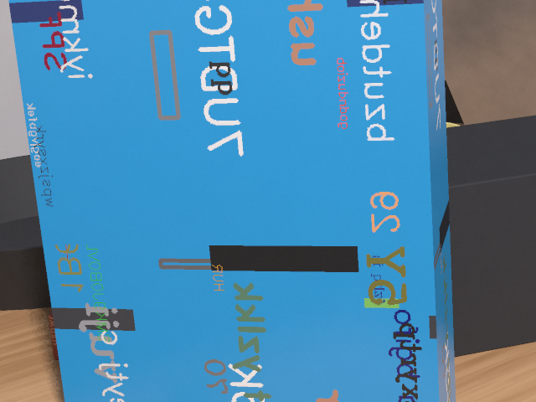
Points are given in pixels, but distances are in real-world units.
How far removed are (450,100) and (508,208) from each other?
0.512m

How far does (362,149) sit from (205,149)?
0.197 ft

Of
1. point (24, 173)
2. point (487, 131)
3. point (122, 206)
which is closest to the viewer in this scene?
point (122, 206)

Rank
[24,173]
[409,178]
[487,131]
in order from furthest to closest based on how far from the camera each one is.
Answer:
[24,173]
[487,131]
[409,178]

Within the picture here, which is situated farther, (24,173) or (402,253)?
(24,173)

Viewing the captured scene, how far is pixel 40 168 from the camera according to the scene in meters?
0.452

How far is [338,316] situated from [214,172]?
0.073m

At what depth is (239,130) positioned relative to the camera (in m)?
0.427

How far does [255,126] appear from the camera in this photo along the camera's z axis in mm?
425

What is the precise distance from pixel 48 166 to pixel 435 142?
0.151 meters

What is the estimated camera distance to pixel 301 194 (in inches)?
16.88

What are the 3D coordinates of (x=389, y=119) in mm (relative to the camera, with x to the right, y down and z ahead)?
(44, -29, 412)

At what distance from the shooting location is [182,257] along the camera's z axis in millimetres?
448

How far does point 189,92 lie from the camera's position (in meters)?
0.428

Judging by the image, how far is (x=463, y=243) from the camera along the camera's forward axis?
1.812ft

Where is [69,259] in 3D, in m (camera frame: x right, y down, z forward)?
(-0.080, 0.023, 0.461)

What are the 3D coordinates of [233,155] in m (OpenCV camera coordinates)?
(-0.013, -0.017, 0.431)

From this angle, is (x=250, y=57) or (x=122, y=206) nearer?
(x=250, y=57)

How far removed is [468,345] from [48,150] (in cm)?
23.8

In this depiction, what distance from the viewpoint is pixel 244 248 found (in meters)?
0.441

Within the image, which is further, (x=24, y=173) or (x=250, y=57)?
(x=24, y=173)

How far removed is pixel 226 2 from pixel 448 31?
1.685 feet

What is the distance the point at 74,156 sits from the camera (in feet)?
1.466
